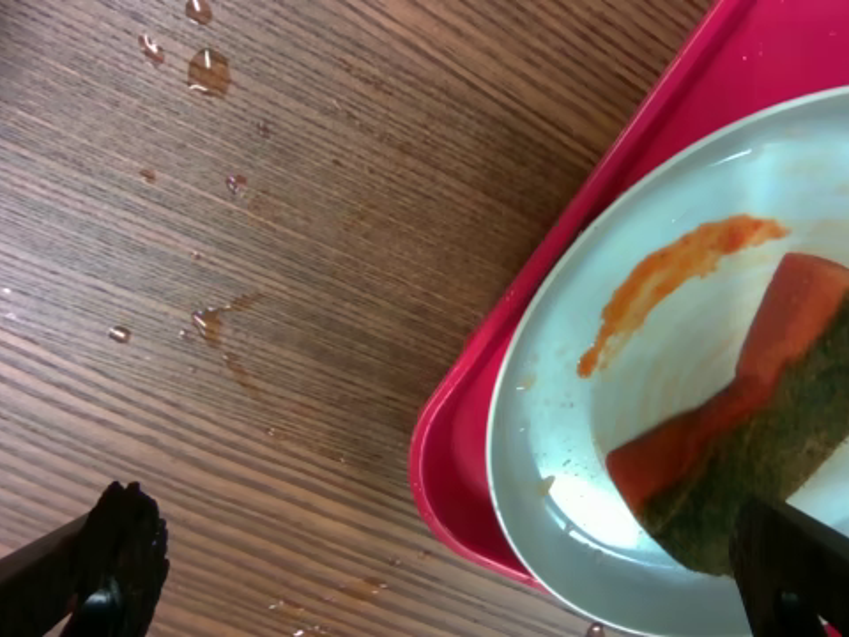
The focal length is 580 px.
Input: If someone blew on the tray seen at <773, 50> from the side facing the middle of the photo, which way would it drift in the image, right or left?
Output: right
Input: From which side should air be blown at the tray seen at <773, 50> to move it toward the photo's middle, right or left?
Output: right
